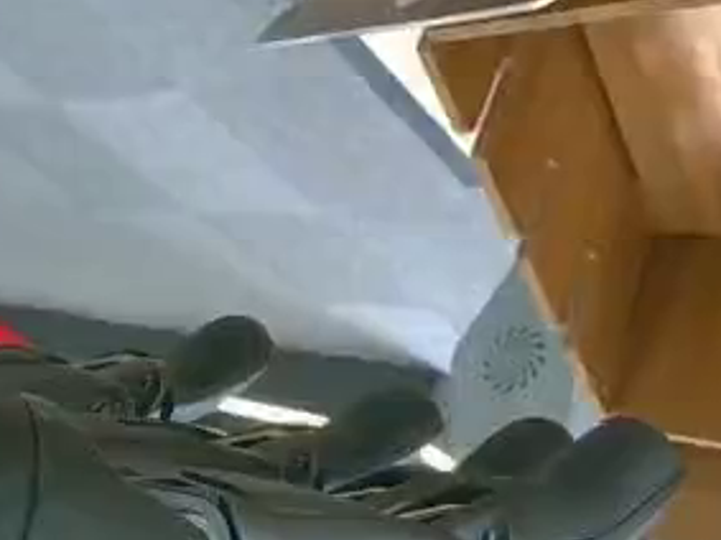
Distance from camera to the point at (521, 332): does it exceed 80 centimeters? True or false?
true
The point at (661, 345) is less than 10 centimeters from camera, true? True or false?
false
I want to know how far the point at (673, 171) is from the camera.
26 centimeters
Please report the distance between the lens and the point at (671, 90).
25 centimeters
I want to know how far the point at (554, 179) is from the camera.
24 centimeters
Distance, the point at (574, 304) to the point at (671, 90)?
5 centimeters
